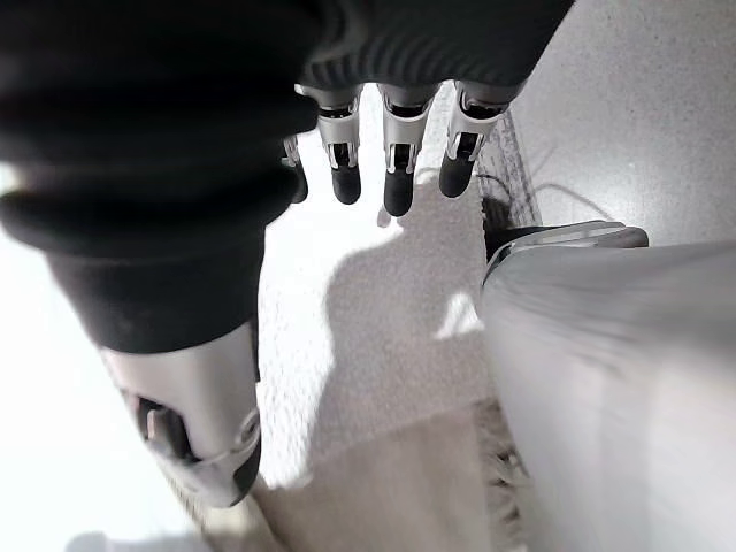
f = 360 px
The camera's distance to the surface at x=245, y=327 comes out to 90 mm.
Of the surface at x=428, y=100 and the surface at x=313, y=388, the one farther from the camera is the surface at x=313, y=388.
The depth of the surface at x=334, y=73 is 84 mm.
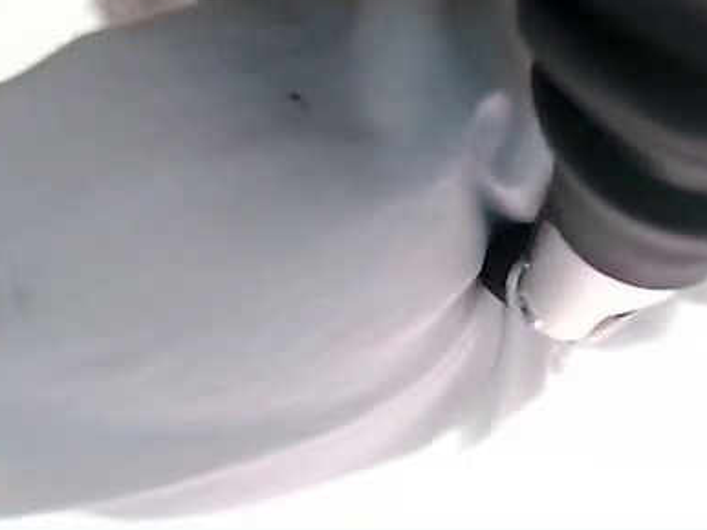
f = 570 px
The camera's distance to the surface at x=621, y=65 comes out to 76 mm.
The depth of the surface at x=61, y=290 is 133 mm.
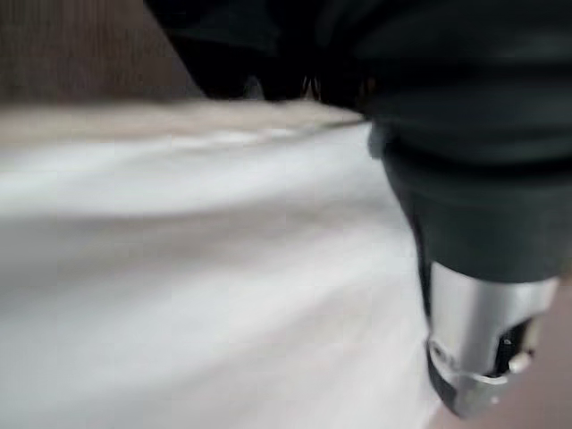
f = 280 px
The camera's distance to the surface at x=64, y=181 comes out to 119 mm.
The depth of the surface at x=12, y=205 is 111 mm.
